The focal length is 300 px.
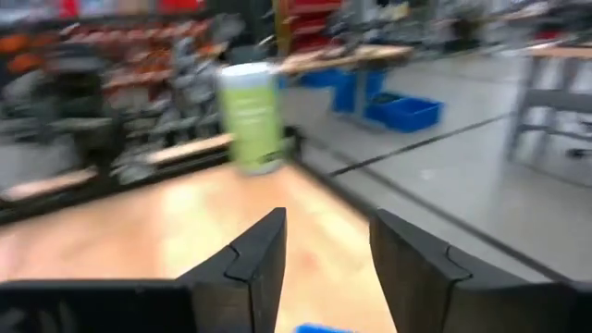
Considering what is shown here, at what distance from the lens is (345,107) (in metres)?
3.370

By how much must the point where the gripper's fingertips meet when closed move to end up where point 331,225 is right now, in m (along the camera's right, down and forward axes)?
(0.042, 0.070, 0.356)

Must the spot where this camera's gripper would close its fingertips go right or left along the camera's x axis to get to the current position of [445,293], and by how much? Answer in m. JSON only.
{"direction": "right", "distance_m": 0.019}

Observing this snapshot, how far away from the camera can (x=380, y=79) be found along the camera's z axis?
3.327 meters

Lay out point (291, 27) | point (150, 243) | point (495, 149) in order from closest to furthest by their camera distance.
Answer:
point (150, 243) < point (495, 149) < point (291, 27)

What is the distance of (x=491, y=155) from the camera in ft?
7.702

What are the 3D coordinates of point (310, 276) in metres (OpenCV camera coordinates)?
(0.016, 0.136, 0.377)

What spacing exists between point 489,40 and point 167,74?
5494 millimetres

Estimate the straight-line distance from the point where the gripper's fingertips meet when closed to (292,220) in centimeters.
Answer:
37.9

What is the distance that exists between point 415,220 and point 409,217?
41 millimetres

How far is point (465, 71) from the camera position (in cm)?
456.6

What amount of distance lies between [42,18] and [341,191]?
233.4 centimetres

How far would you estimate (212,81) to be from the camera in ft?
6.810

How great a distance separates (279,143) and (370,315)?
1.284 feet

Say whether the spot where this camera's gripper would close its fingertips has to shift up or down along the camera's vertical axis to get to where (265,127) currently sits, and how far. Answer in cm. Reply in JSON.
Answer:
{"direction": "up", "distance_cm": 9.8}

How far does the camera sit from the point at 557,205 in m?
1.750

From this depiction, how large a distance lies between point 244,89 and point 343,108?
295.7cm

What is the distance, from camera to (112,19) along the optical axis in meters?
1.806

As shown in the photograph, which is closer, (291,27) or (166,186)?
(166,186)

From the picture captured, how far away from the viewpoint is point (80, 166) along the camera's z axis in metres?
0.576

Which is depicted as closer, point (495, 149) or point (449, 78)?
point (495, 149)

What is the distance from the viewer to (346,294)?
34.8 centimetres

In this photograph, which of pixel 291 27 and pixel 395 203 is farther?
pixel 291 27

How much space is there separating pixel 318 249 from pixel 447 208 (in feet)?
5.365

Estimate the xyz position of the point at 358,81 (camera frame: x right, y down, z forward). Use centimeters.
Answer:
(59.9, -84.7, 294.6)

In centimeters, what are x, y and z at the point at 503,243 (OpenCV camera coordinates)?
(104.7, 38.5, 150.9)

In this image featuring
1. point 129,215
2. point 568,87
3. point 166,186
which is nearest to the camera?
point 129,215
